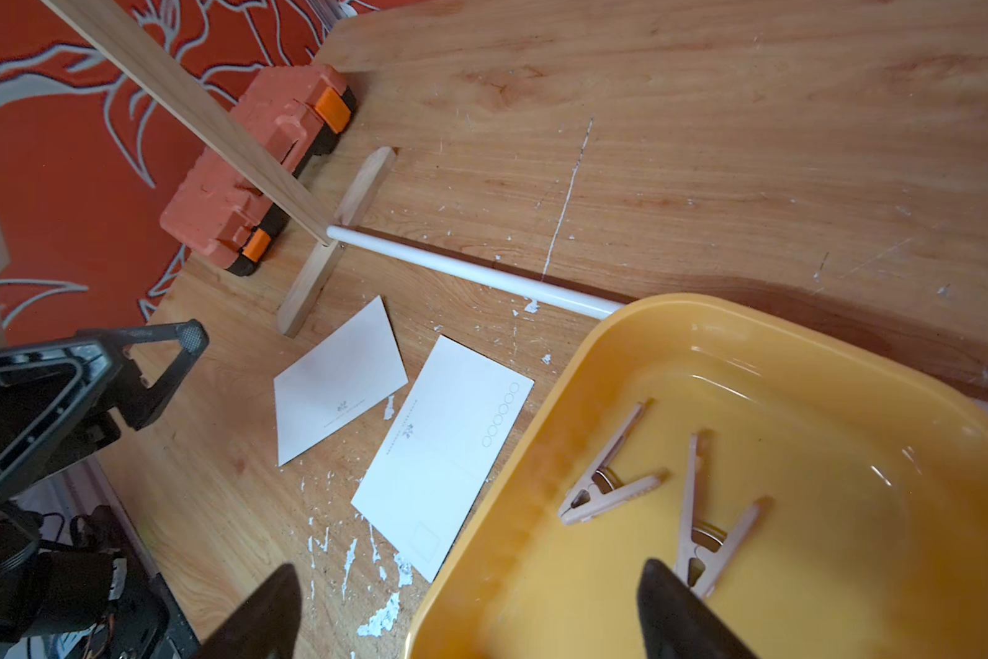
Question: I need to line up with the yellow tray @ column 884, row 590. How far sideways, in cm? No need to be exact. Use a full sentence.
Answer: The off-center distance of the yellow tray @ column 884, row 590 from the gripper centerline is 18 centimeters right.

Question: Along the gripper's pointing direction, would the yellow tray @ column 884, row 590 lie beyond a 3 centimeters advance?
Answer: yes

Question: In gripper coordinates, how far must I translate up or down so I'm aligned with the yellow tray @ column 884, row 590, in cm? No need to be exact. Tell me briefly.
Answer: Shift 8 centimeters down.

